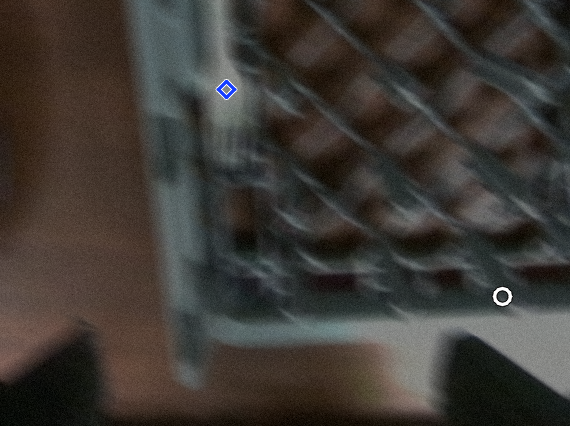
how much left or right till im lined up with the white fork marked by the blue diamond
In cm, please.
left by 2.6
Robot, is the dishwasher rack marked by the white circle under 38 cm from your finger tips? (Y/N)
Y
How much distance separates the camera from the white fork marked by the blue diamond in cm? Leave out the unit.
29.8
